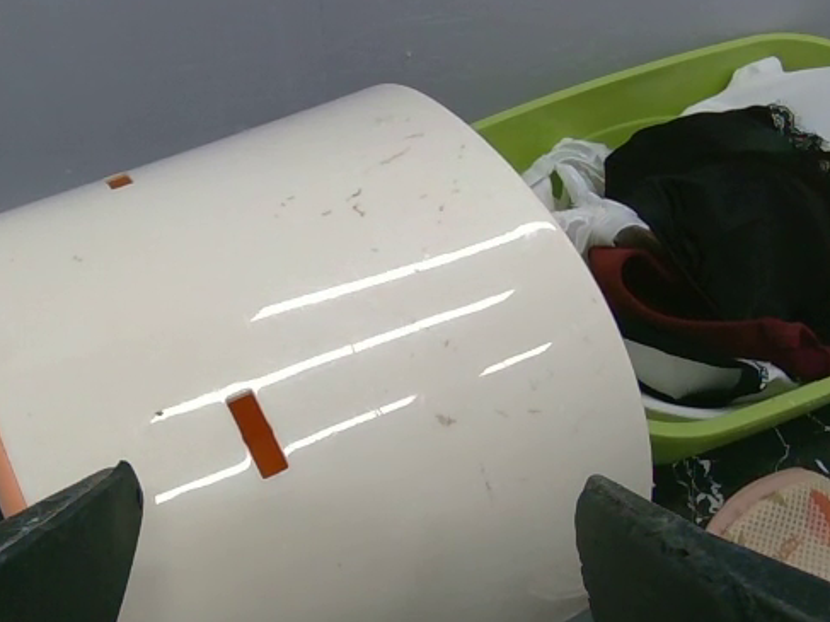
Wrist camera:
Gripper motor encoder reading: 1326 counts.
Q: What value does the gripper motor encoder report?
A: 1326 counts.
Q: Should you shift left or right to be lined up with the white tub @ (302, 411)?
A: left
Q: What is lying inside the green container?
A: Crumpled pieces of fabric.
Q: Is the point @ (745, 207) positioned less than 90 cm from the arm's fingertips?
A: yes
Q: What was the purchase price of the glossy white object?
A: The photo cannot show this.
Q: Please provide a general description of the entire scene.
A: A large, glossy white cylindrical object with reddish-brown rectangular markings or openings lies across the foreground, with dark gripper fingers at the lower edges. Behind it, to the right, a green basin holds crumpled fabric in black, white and dark red. A round, light-coloured object with a pinkish rim is partly visible at the lower right, and a plain grey surface fills the background.
